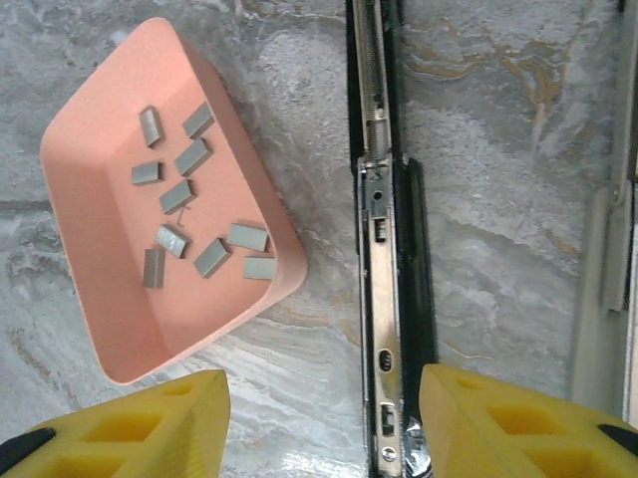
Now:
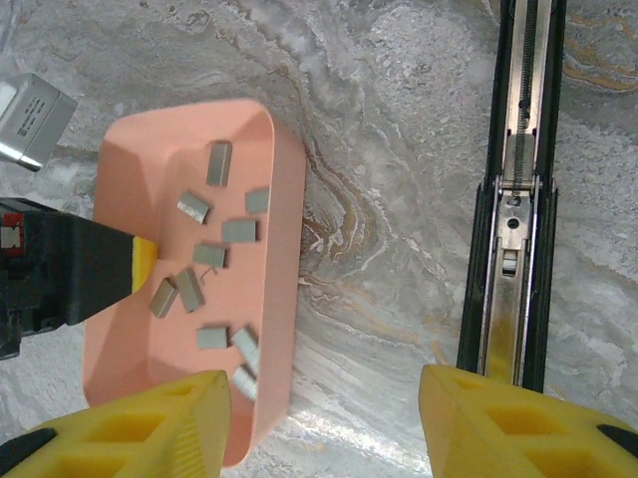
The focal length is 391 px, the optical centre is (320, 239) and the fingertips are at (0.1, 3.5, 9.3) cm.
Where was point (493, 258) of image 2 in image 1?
[366, 229]
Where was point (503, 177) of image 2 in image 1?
[366, 159]
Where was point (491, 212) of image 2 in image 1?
[357, 189]
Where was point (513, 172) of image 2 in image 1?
[372, 152]
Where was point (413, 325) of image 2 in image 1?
[323, 308]
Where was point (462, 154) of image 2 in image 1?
[343, 149]
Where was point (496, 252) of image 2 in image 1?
[368, 223]
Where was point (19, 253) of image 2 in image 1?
out of view
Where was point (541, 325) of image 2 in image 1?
[422, 285]
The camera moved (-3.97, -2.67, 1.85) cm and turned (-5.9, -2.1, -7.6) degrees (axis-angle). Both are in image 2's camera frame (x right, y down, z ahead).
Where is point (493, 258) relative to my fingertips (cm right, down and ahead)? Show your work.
In image 1: (366, 229)
Lens distortion: small
Corrected for the turn = (366, 229) rotated by (5.9, 2.1, 7.6) degrees = (385, 196)
Shift in x = 385 - 493 = -108 px
Pixels from centre = 385 - 320 = 65 px
Depth = (focal length * move right - pixels from centre * move ahead) / shift = (391 * (-3.97) - 65 * 1.85) / (-108) = (-1552.27 - 120.25) / (-108) = -1672.52 / (-108) = 15.5 cm
Right of the camera = (x - centre x) * depth / focal length = (493 - 320) * 15.5 / 391 = 6.9 cm
Down from the camera = (y - centre y) * depth / focal length = (258 - 239) * 15.5 / 391 = 0.8 cm
From the fingertips = (right, down, depth) - fingertips = (6.9, 0.8, 15.5) - (0.1, 3.5, 9.3) = (6.8, -2.7, 6.2) cm
Between the fingers? no
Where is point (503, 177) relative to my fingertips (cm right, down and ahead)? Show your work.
In image 1: (366, 159)
Lens distortion: small
Corrected for the turn = (366, 159) rotated by (5.9, 2.1, 7.6) degrees = (395, 124)
Shift in x = 395 - 503 = -108 px
Pixels from centre = 395 - 320 = 75 px
Depth = (focal length * move right - pixels from centre * move ahead) / shift = (391 * (-3.97) - 75 * 1.85) / (-108) = (-1552.27 - 138.75) / (-108) = -1691.02 / (-108) = 15.7 cm
Right of the camera = (x - centre x) * depth / focal length = (503 - 320) * 15.7 / 391 = 7.3 cm
Down from the camera = (y - centre y) * depth / focal length = (177 - 239) * 15.7 / 391 = -2.5 cm
From the fingertips = (right, down, depth) - fingertips = (7.3, -2.5, 15.7) - (0.1, 3.5, 9.3) = (7.2, -6.0, 6.4) cm
Between the fingers? no
